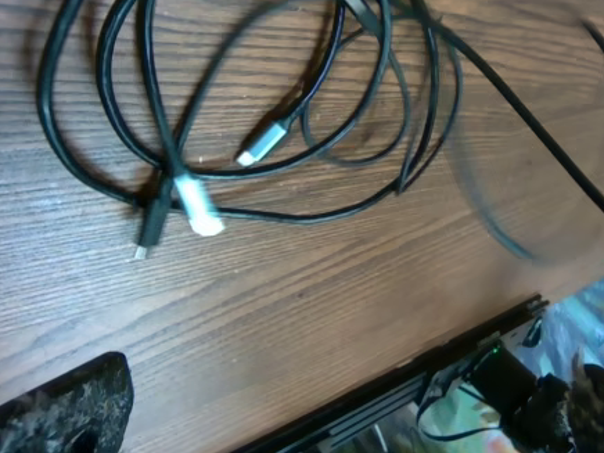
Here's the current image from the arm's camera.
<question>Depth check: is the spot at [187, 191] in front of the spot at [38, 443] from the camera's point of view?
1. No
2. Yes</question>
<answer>1</answer>
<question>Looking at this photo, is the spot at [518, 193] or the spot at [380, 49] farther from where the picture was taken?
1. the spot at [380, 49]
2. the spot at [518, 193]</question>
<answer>2</answer>
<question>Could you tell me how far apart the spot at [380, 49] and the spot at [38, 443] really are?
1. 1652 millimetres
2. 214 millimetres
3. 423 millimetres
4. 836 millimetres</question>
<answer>2</answer>
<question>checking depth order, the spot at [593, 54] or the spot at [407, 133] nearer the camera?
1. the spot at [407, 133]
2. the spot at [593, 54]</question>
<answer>1</answer>
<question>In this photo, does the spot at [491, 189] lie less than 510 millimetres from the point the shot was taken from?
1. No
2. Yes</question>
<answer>2</answer>
